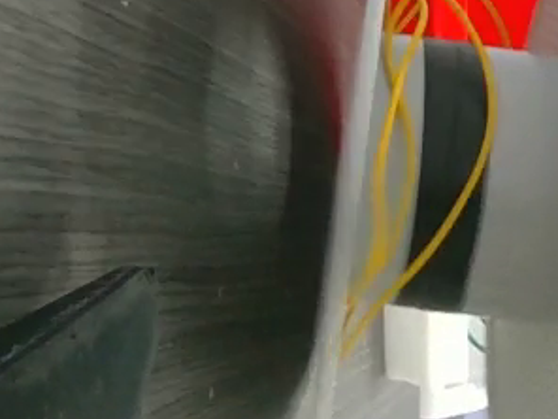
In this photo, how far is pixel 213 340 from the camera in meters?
0.227

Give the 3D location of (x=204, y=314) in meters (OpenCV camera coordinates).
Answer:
(-0.018, 0.027, 0.219)

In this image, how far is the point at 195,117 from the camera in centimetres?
21.3

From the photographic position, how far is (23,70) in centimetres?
14.9

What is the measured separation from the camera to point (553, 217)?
0.215m

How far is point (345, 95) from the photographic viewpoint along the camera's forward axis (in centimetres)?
34.6

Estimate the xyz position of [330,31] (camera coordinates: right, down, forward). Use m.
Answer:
(0.022, -0.071, 0.325)

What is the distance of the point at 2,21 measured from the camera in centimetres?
14.4

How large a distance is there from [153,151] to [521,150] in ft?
0.321

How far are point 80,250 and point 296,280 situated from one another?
5.30 inches

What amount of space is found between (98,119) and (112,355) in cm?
5.8

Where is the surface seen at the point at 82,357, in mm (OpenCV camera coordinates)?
(-27, 21, 121)

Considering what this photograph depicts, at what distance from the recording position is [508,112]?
22.1 centimetres

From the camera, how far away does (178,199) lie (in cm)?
20.4

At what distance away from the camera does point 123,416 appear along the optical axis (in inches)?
5.43
